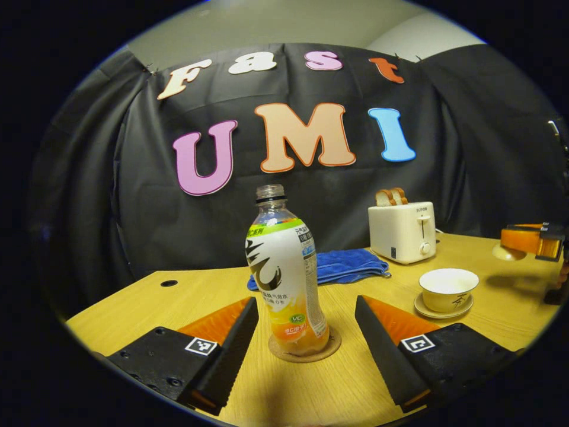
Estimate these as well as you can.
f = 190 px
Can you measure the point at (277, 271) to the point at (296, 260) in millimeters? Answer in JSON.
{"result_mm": 17}
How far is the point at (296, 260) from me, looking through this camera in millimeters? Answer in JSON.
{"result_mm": 132}
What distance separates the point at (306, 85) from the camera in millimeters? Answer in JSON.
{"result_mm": 646}
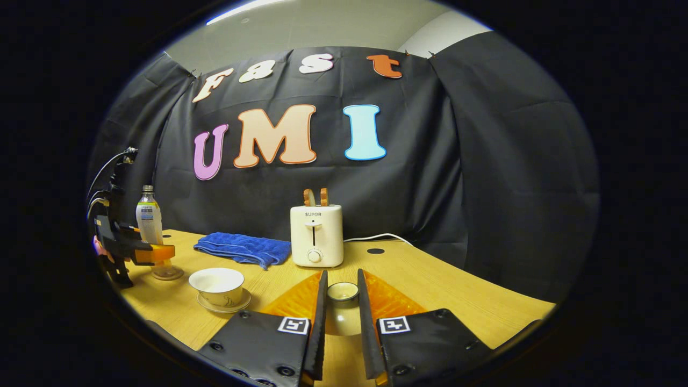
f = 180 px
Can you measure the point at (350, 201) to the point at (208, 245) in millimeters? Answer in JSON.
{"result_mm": 556}
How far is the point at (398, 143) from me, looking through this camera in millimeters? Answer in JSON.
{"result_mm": 652}
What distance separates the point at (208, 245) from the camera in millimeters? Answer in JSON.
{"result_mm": 411}
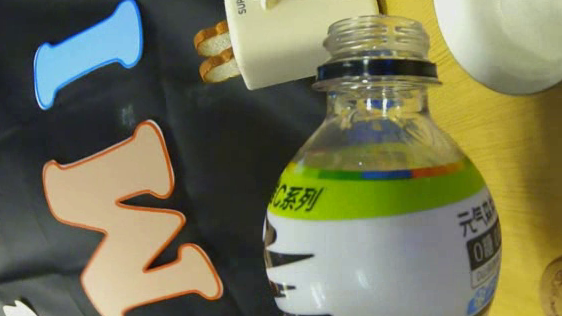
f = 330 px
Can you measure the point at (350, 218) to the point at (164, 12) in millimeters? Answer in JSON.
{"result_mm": 683}
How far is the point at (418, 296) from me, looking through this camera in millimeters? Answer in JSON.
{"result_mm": 61}
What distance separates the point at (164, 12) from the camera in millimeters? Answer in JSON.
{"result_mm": 581}
